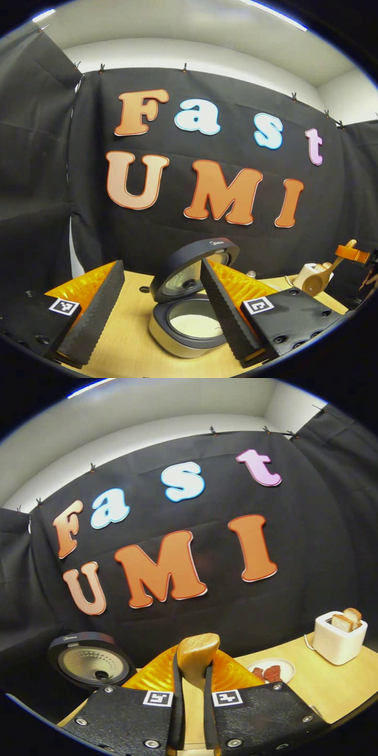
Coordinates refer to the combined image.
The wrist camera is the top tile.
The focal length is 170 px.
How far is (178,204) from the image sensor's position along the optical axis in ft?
2.61

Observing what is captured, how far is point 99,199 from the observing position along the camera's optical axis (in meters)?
0.83

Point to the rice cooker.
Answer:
(190, 328)

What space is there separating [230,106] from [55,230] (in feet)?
3.89

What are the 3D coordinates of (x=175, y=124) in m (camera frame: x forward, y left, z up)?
(0.780, 0.059, 0.368)

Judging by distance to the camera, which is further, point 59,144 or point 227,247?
point 59,144

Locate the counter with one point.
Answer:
(126,336)

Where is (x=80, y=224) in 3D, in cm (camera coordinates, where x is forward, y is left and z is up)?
(80.5, 62.6, -23.9)

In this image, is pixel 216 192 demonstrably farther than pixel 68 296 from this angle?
Yes

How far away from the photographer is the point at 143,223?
0.81m

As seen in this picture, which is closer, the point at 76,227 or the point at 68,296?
the point at 68,296

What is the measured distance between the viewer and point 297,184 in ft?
2.74

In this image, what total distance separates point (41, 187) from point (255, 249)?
44.78 inches

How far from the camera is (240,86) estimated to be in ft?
2.64

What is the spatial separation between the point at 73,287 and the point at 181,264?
24.7cm

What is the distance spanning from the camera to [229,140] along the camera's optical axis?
80.2 centimetres

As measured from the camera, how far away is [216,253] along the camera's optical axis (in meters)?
0.37

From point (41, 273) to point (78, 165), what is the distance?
68.7cm

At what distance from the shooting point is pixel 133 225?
81.0cm
